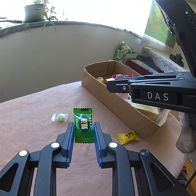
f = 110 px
**Question:** i need the depth for the green candy packet near (83, 125)
Answer in a sentence.
**Answer:** It's roughly 11.8cm from the lens.

**Question:** i need the depth for the spot at pixel (67, 145)
Answer in a sentence.
**Answer:** It's roughly 7.7cm from the lens.

**Question:** i need the depth for the spot at pixel (29, 42)
Answer in a sentence.
**Answer:** It's roughly 43.3cm from the lens.

**Question:** i need the depth for the spot at pixel (77, 88)
Answer in a sentence.
**Answer:** It's roughly 31.7cm from the lens.

**Question:** i need the depth for the spot at pixel (4, 39)
Answer in a sentence.
**Answer:** It's roughly 32.0cm from the lens.

**Question:** i need the depth for the spot at pixel (130, 138)
Answer in a sentence.
**Answer:** It's roughly 21.7cm from the lens.

**Question:** does the spot at pixel (33, 113) sit closer to the lens than the spot at pixel (8, 94) does
Reply YES or NO.
**Answer:** YES

**Question:** If I drew a straight line from the spot at pixel (33, 113) to the green candy packet near (83, 125), how long would it be? Tell me briefly.
**Answer:** About 16.9cm, straight-line.

